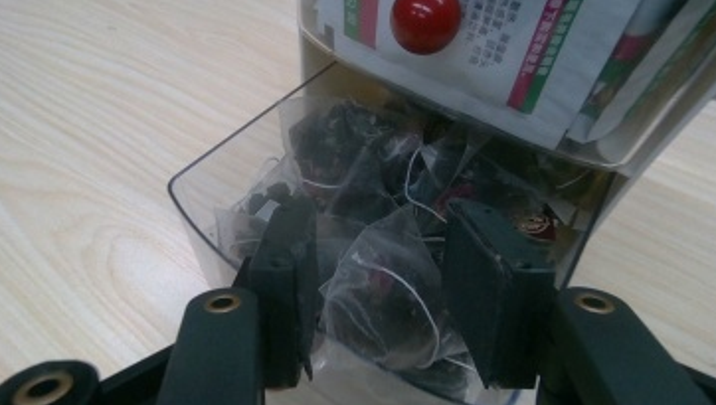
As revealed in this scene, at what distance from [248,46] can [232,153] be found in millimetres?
219

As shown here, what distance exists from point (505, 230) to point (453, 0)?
0.057 m

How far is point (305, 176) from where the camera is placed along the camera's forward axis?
175mm

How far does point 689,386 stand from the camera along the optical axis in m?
0.052

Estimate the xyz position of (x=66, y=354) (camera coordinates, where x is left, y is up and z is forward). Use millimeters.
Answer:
(127, -66, 181)

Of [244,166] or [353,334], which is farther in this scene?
[244,166]

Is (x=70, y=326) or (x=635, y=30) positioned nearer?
(x=635, y=30)

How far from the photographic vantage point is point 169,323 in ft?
0.635

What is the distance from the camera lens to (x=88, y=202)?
23.3cm

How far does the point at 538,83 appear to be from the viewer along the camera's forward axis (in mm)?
111

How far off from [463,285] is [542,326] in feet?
0.061

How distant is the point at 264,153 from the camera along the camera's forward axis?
16.6cm

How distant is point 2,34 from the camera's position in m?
0.331

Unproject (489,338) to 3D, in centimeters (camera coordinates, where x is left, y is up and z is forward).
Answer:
(-2.3, -2.4, 7.7)

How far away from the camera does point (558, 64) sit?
0.106 m

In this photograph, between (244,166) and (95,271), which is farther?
(95,271)

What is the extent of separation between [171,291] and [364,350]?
0.118 meters

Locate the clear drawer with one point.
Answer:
(220,188)
